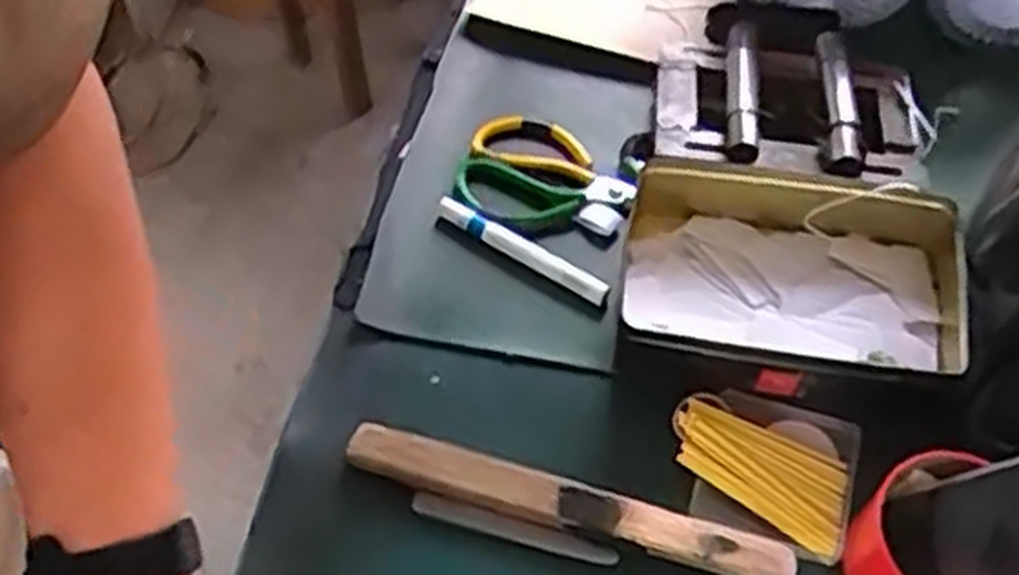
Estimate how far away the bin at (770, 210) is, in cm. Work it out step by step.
Edge pixels: (642, 173), (966, 295)
Actual span across the view ≈ 23.2 cm
Span in pixels = √((966 − 642)² + (295 − 173)²) = 346 px
Focal length ≈ 1080 px
Distance from the camera = focal length × actual span / span in pixels = 1080 × 23.2 / 346 = 72.4 cm
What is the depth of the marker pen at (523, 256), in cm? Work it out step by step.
Edge pixels: (439, 203), (606, 297)
Actual span across the view ≈ 13.8 cm
Span in pixels = √((606 − 439)² + (297 − 203)²) = 192 px
Distance from the camera = focal length × actual span / span in pixels = 1080 × 13.8 / 192 = 77.6 cm
